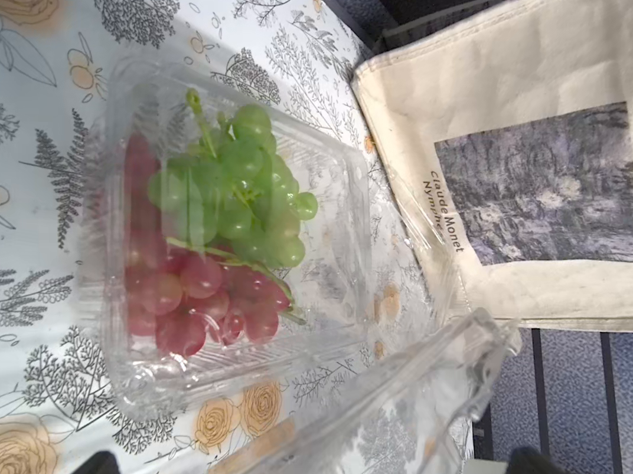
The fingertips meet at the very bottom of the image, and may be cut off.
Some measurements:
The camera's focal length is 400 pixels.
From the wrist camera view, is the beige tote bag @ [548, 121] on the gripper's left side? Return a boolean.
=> False
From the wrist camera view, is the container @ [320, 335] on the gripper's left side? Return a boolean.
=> False
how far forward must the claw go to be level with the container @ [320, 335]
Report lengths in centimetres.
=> 20.1
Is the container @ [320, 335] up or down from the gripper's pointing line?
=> down
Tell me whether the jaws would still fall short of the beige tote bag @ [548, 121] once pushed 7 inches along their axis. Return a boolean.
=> True
